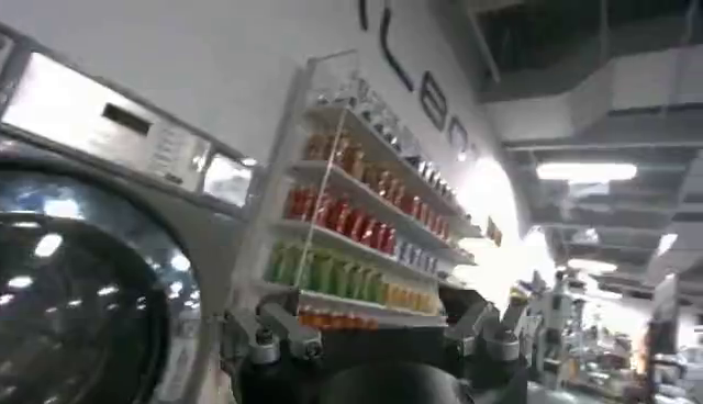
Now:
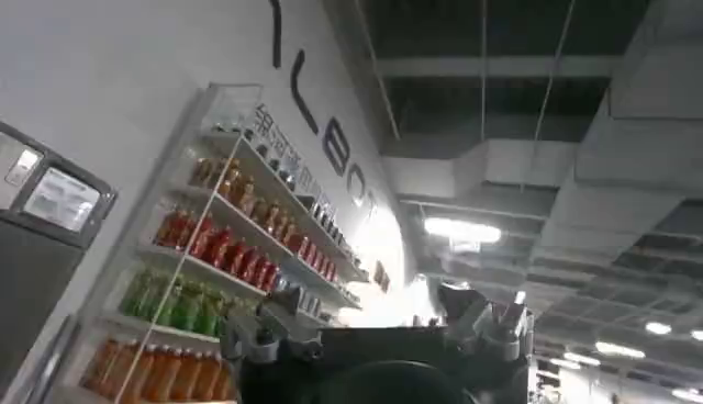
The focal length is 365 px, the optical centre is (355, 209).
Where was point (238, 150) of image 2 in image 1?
[346, 120]
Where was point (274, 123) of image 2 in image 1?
[370, 87]
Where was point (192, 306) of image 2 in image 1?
[324, 271]
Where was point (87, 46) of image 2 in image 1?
[205, 47]
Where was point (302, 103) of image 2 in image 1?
[394, 61]
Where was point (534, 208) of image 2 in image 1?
[682, 132]
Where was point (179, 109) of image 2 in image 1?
[285, 89]
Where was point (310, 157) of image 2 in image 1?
[408, 116]
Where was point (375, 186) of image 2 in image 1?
[477, 136]
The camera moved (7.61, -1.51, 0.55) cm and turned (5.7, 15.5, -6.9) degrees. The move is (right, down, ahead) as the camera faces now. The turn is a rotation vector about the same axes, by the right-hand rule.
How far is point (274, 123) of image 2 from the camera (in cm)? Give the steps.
In image 1: (370, 87)
Lens distortion: small
Corrected for the turn = (370, 87) rotated by (-5.7, -15.5, 6.9) degrees = (283, 121)
Parallax in x = 283 − 274 = 9 px, too small to triangulate
Estimated depth ≈ 270.6 cm
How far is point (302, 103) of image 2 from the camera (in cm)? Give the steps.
In image 1: (394, 61)
Lens distortion: small
Corrected for the turn = (394, 61) rotated by (-5.7, -15.5, 6.9) degrees = (310, 101)
Parallax in x = 310 − 302 = 8 px, too small to triangulate
Estimated depth ≈ 306.6 cm
